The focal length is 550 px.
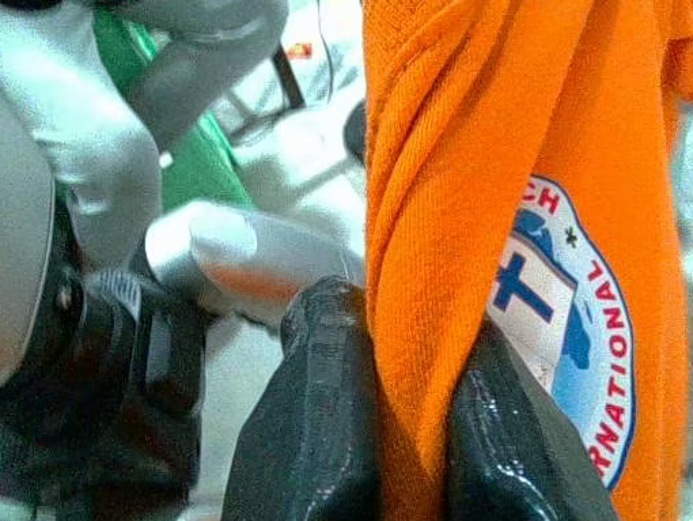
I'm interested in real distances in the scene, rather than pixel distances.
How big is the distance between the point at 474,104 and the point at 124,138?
0.799 metres

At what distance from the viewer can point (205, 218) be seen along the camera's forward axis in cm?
39.7

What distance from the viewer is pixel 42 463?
29.1cm

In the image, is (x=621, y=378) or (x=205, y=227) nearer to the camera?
(x=621, y=378)

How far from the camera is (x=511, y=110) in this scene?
79 mm

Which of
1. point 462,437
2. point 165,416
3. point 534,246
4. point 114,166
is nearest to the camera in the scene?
point 462,437

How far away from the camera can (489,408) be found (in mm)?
60

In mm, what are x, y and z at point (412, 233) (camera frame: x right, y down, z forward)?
(8, -3, 69)

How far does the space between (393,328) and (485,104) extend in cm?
3.5

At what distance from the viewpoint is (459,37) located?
0.077 metres

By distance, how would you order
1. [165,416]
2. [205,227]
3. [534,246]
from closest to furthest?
[534,246] → [165,416] → [205,227]

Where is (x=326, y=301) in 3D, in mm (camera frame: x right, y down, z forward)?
(-3, 6, 75)

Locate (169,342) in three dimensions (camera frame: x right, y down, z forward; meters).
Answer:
(-0.103, 0.047, 0.320)

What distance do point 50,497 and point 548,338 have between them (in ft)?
0.986

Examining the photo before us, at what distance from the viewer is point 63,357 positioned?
10.46 inches

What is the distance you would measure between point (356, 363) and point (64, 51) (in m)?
0.869

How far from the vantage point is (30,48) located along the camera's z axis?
0.756 metres

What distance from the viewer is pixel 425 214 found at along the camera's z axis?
2.76 inches

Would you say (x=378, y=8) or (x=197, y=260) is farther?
(x=197, y=260)

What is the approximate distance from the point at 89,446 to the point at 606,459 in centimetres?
25.0

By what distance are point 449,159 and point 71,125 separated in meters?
0.819

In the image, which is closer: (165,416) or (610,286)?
(610,286)

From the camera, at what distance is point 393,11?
7.7 cm
